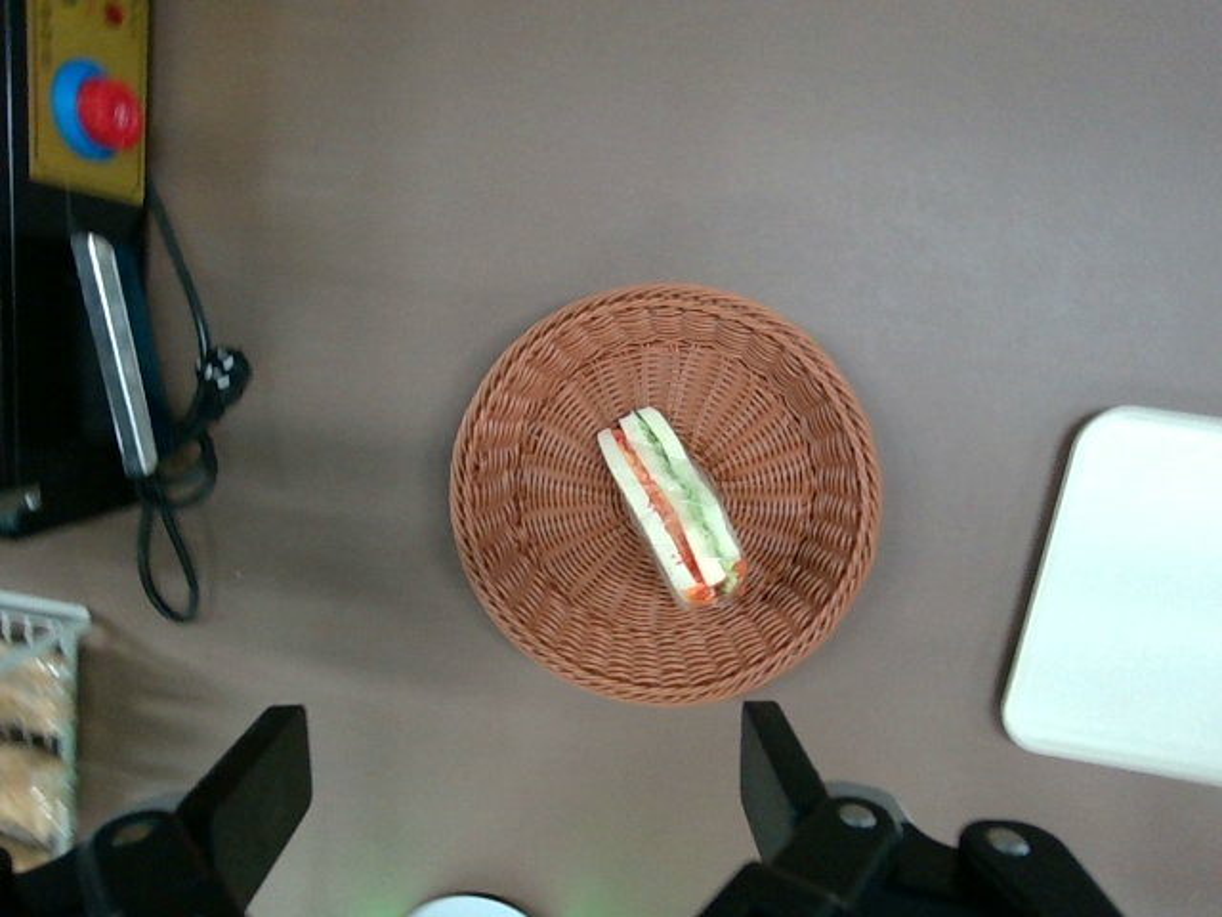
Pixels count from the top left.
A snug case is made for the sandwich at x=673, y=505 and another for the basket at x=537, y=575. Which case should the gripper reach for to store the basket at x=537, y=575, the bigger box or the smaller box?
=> the bigger box
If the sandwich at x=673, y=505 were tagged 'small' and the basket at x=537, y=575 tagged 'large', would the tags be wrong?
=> no
